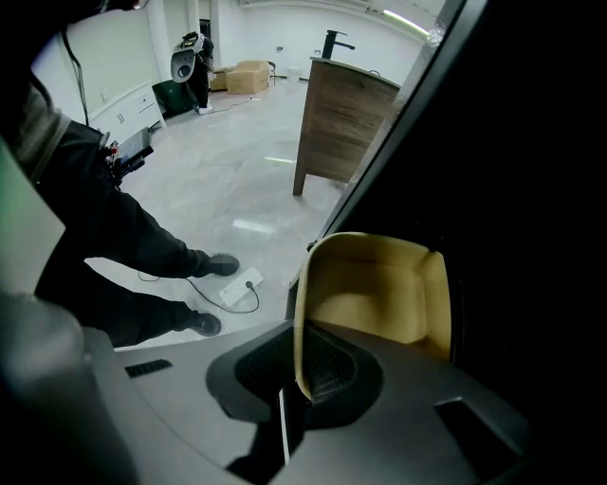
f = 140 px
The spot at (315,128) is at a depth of 532 millimetres.
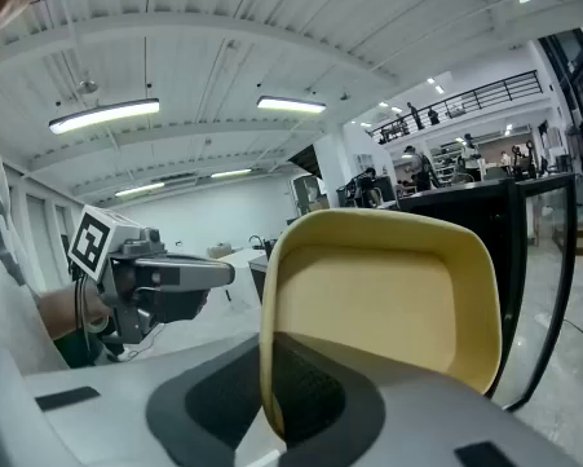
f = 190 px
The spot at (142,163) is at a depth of 3450 millimetres.
